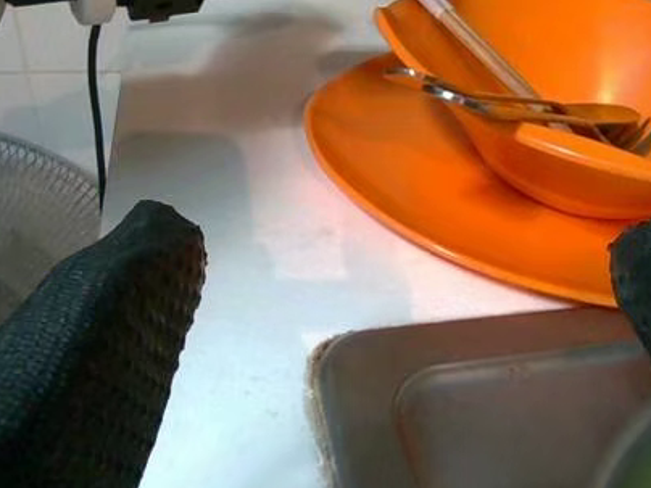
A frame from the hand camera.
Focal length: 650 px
Question: Please verify whether the lens is less than 13 cm from the spot at (x=392, y=395). Return a boolean.
Answer: False

Question: Please verify whether the lens is less than 20 cm from the spot at (x=471, y=150). Return a boolean.
Answer: False

Question: Please verify whether the lens is less than 10 cm from the spot at (x=482, y=269). Return a boolean.
Answer: False

Question: Please verify whether the lens is less than 33 cm from the spot at (x=52, y=160). Return a boolean.
Answer: False

Question: Please verify whether the lens is less than 9 cm from the spot at (x=508, y=110). Return a boolean.
Answer: False

Question: Please verify whether the lens is less than 200 cm from the spot at (x=31, y=147). Return a boolean.
Answer: True

